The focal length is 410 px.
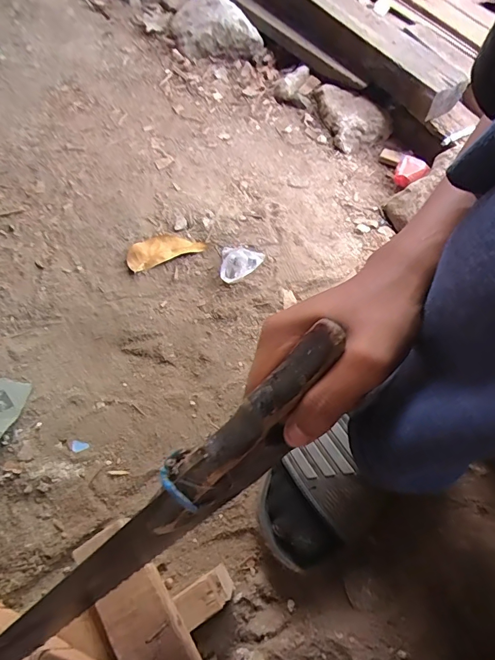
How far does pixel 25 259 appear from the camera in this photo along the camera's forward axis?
1.843ft

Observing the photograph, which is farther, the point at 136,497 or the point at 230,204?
the point at 230,204

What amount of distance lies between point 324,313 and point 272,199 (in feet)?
1.45

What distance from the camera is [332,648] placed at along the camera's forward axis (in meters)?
0.37

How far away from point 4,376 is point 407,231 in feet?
1.55

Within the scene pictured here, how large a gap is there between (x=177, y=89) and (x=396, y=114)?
0.38m

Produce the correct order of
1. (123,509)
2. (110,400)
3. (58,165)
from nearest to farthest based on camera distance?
1. (123,509)
2. (110,400)
3. (58,165)

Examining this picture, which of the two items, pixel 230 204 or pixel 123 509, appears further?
pixel 230 204

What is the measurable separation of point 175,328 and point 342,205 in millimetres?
311

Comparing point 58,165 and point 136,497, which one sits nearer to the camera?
point 136,497

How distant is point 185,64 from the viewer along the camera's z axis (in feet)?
2.42

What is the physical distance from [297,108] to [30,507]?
0.69 m

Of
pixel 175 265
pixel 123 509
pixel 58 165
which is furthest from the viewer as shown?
pixel 58 165

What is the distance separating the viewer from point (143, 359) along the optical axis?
501 mm

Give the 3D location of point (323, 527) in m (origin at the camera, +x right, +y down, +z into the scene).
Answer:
(0.070, 0.183, 0.379)

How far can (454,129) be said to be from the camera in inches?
24.51

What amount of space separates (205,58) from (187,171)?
257 millimetres

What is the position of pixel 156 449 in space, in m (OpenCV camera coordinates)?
(-0.100, 0.131, 0.451)

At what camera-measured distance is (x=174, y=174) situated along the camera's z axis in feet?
2.10

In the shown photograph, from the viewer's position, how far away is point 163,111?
0.72m

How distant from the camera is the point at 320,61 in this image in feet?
2.37

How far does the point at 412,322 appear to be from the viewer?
210mm

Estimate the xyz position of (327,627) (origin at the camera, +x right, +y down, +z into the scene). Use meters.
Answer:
(0.073, 0.272, 0.376)
